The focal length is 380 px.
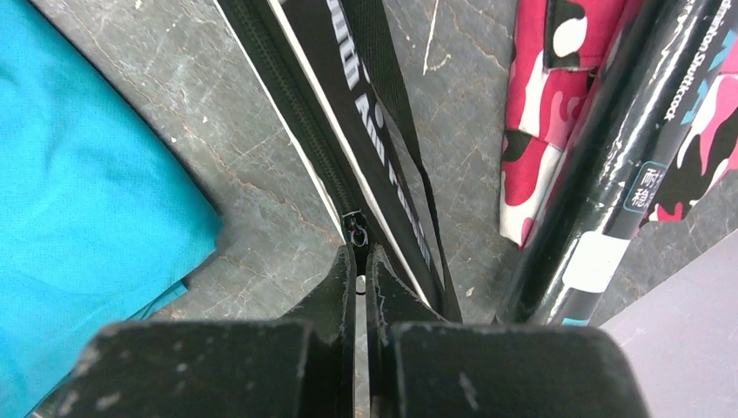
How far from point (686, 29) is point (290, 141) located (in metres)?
0.256

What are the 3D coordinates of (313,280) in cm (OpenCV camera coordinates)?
(-4.3, 5.7, 30.4)

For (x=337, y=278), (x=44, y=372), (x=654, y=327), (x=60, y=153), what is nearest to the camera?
(x=337, y=278)

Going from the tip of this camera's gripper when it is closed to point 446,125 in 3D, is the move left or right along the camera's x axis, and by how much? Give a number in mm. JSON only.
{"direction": "right", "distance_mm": 63}

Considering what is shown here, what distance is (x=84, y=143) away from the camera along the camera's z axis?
218 millimetres

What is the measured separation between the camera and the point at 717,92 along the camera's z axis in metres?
0.313

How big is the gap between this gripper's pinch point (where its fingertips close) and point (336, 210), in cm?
2.0

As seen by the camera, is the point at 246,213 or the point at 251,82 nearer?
the point at 251,82

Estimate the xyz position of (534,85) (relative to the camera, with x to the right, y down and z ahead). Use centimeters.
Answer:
(12.7, -9.5, 28.4)

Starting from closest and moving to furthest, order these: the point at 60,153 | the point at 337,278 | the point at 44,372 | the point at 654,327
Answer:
1. the point at 337,278
2. the point at 60,153
3. the point at 44,372
4. the point at 654,327

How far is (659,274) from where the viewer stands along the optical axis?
42.5 cm

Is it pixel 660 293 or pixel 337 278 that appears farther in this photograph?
pixel 660 293

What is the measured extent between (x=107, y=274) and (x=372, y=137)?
0.196 meters

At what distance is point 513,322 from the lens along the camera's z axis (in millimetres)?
300

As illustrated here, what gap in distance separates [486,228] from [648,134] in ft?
0.452

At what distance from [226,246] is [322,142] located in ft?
0.560

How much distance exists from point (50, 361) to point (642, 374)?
1.729 feet

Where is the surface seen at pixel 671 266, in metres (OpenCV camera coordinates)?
(0.349, 0.065, 0.427)

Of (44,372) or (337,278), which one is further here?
(44,372)

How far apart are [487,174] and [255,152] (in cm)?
19.0

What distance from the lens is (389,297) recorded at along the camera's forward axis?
3.58 inches

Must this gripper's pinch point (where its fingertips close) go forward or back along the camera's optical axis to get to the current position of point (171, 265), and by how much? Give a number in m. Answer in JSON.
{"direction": "forward", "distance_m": 0.090}

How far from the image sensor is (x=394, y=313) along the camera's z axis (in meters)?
0.082

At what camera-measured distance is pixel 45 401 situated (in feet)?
0.895

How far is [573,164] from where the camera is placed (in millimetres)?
271

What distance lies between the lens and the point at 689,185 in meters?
0.340

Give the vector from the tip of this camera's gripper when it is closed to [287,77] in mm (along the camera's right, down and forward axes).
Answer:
(-26, -63, -20)
